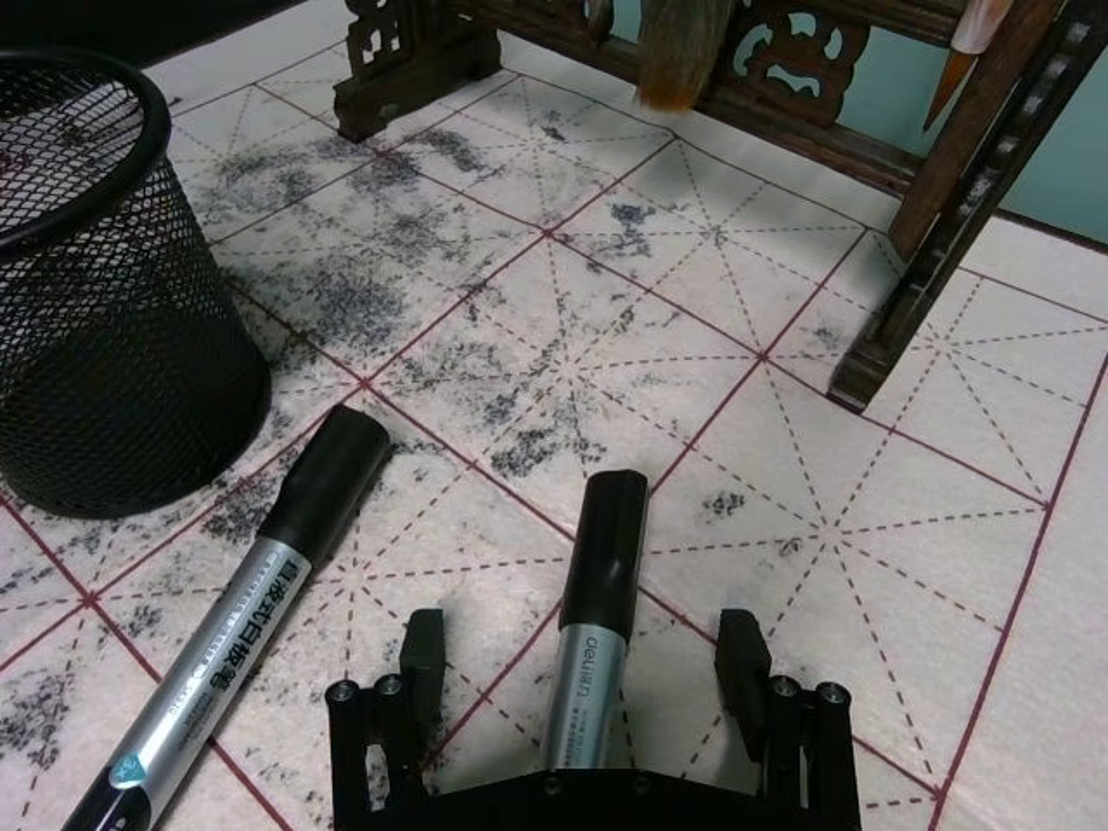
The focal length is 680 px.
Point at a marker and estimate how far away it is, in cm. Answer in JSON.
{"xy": [329, 480], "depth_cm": 19.0}
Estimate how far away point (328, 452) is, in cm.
19.3
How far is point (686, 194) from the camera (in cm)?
29.8
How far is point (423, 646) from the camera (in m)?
0.146
